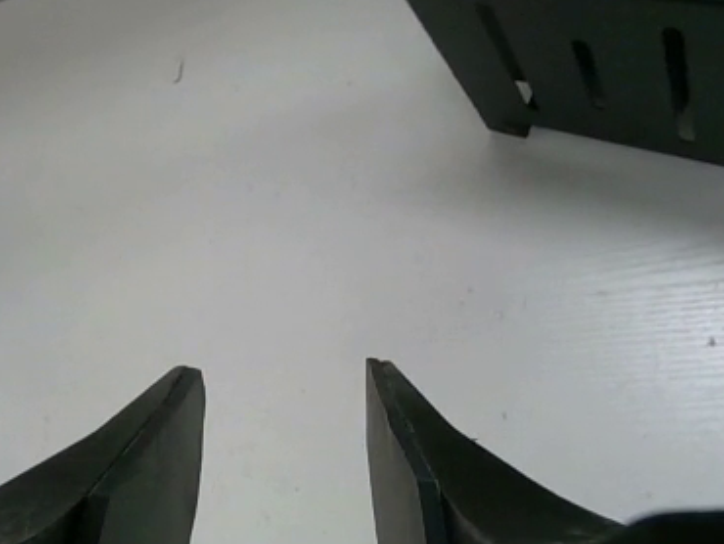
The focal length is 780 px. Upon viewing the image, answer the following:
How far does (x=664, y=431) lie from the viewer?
309mm

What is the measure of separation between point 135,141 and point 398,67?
176mm

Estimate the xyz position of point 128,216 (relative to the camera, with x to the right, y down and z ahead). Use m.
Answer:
(-0.143, -0.034, 0.464)

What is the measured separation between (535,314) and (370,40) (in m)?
0.180

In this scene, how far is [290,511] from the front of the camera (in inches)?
14.36

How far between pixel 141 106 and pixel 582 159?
0.278 meters

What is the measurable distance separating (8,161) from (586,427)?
0.422 m

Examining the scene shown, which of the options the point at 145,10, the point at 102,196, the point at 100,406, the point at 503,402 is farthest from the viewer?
the point at 145,10

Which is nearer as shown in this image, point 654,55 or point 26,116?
point 654,55

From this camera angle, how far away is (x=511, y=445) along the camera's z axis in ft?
1.086

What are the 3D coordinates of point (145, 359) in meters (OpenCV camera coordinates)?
(-0.121, 0.049, 0.426)

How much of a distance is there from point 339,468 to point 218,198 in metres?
0.170

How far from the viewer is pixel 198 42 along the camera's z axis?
0.480 meters

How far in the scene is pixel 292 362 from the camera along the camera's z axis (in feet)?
1.270

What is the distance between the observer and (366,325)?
37.6 centimetres

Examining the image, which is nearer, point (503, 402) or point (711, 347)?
point (711, 347)

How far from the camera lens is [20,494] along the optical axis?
8.3 cm

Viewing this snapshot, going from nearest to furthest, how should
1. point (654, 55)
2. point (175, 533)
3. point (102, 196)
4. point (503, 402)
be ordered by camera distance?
point (175, 533) < point (654, 55) < point (503, 402) < point (102, 196)

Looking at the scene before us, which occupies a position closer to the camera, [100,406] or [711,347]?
[711,347]

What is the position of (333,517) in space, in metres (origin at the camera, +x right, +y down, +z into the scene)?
(-0.013, 0.113, 0.355)

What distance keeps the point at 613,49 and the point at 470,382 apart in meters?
0.154

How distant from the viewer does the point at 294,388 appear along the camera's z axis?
38.3 centimetres

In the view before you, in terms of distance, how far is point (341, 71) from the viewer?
0.426 metres
